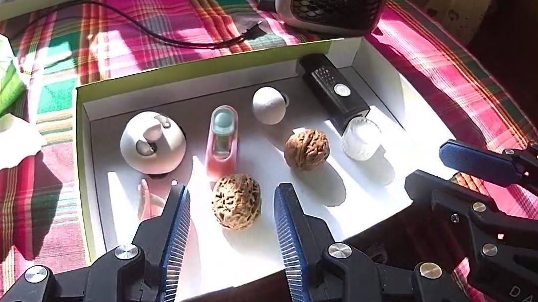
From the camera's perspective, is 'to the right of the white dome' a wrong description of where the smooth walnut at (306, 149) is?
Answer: no
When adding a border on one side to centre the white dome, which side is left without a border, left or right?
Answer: right
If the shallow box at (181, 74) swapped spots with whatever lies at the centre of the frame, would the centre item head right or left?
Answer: left
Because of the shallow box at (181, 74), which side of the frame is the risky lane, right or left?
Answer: left
